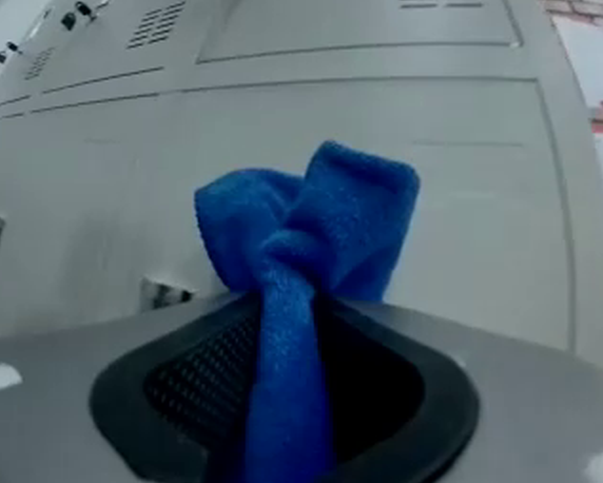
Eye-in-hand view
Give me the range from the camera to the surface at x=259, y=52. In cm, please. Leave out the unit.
18.9

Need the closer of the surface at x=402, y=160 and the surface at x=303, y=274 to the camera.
surface at x=303, y=274

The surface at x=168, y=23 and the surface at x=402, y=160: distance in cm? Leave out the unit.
28.2

